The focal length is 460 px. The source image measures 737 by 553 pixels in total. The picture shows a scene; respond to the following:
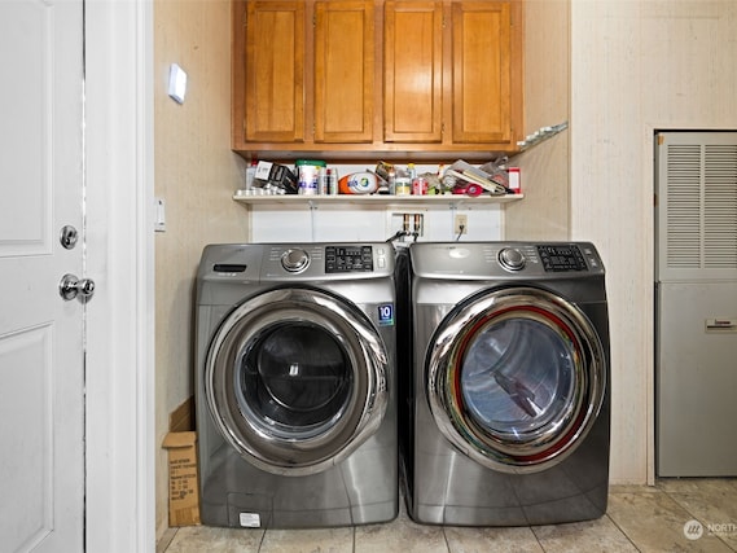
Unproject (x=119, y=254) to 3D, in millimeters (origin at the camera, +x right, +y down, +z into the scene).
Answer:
(-721, -64, 1324)

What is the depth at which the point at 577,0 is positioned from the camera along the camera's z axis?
1876 millimetres

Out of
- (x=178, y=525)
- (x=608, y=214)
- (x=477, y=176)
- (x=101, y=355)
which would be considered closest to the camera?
(x=101, y=355)

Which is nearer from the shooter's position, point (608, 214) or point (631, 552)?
point (631, 552)

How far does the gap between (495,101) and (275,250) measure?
1488mm

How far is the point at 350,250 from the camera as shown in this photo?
1605 mm

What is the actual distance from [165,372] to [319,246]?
2.22ft

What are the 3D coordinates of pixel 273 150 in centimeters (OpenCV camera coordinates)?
(-49, -65, 239)

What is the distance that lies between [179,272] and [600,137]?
5.72 ft

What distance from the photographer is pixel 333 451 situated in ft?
4.91

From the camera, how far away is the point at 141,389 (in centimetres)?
136

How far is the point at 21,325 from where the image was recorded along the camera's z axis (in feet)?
3.51

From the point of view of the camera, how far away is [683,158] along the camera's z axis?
75.3 inches

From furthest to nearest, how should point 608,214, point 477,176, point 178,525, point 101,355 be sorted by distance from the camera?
point 477,176 → point 608,214 → point 178,525 → point 101,355

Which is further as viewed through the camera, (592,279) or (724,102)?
(724,102)

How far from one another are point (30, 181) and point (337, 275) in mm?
863

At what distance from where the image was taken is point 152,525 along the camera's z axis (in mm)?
1412

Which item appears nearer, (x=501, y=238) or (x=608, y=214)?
(x=608, y=214)

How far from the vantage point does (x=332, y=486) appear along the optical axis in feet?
5.06

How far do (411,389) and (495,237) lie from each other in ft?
4.52

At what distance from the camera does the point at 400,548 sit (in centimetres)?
149

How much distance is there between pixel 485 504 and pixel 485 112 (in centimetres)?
182

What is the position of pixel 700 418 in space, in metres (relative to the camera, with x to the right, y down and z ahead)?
(1.38, 0.59, 1.92)
